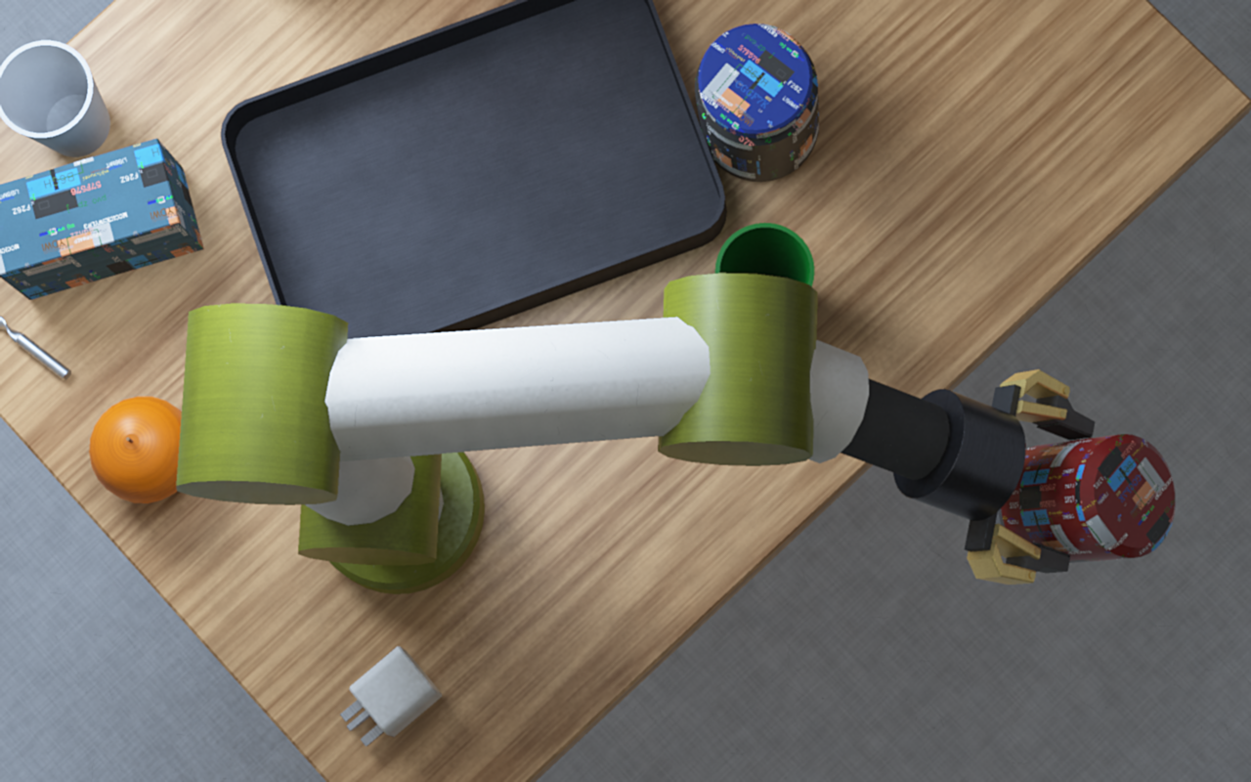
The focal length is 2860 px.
By my estimate, the jar located at 1094,499 is 1.74 m from the camera.
The z-distance from the camera to the surface at 404,328 is 2.00 m.
From the surface at 803,16 to the tray located at 476,169 it is 0.25 m.
From where the picture was taken, the box located at 95,220 is about 1.95 m away.
Depth-wise, of the surface at 322,412 and the tray located at 476,169, the nearer is the surface at 322,412.
Looking through the camera, the surface at 373,176 is about 2.02 m away.
The camera sees the surface at 803,16 at a depth of 2.02 m.
